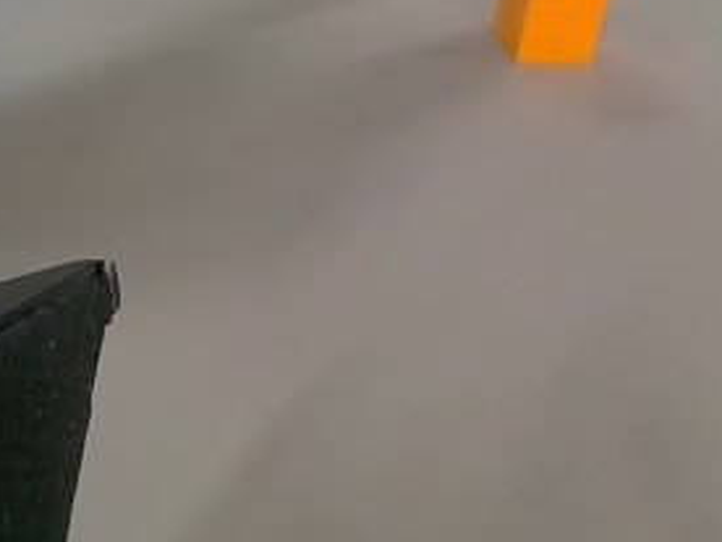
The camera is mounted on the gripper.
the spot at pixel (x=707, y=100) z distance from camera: 0.37 m
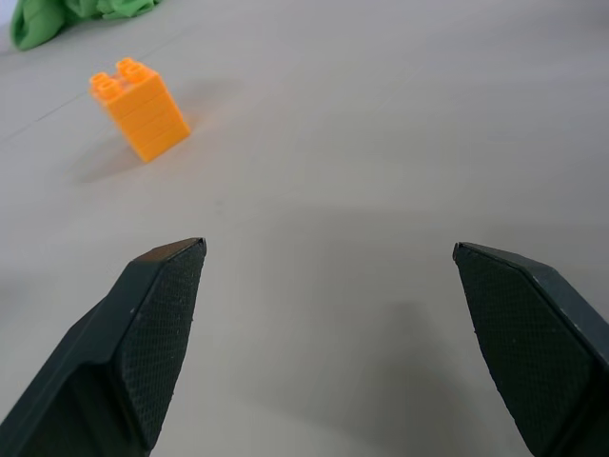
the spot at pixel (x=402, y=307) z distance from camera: 0.11 m
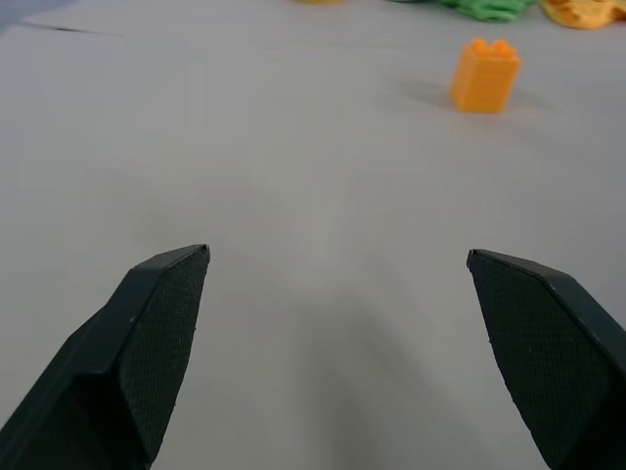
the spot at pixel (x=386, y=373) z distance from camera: 0.12 m
